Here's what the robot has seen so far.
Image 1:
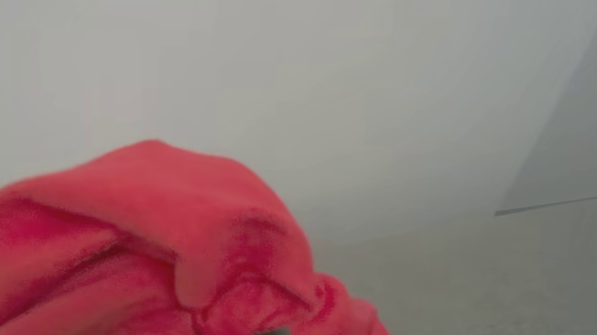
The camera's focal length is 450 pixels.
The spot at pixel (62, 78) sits 0.423 m from the camera.
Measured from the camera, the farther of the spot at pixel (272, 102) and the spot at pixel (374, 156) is the spot at pixel (374, 156).
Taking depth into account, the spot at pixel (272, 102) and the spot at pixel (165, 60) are 0.136 m apart.
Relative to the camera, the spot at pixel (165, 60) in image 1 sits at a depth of 0.448 m.
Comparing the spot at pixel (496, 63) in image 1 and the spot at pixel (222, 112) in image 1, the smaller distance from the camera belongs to the spot at pixel (222, 112) in image 1.
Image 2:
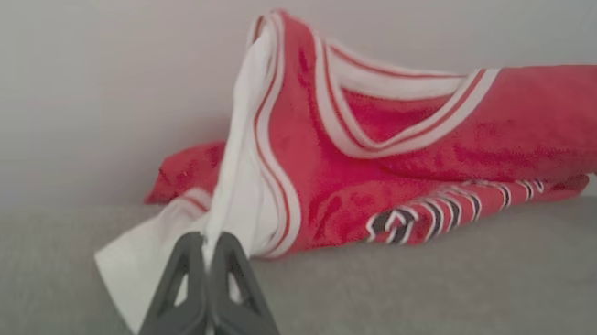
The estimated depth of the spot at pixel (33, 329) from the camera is 0.170 m.
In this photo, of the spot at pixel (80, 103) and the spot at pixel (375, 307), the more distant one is the spot at pixel (80, 103).
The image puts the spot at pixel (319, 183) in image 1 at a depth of 0.638 m.
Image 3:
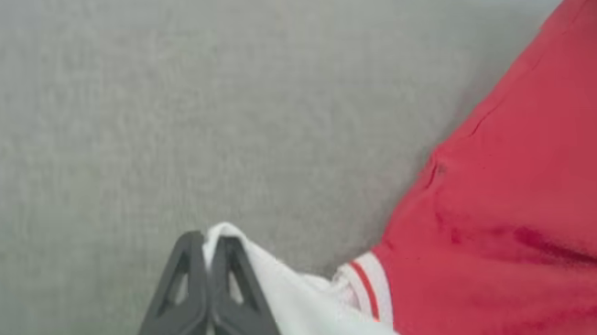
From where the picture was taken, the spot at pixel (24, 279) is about 0.139 m away.
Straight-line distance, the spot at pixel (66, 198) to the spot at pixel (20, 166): 0.023 m.
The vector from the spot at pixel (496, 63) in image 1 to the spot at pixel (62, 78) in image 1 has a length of 0.502 m.
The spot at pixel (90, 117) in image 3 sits 0.181 m from the camera.
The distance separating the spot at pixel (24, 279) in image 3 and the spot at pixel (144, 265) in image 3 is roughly 0.041 m.
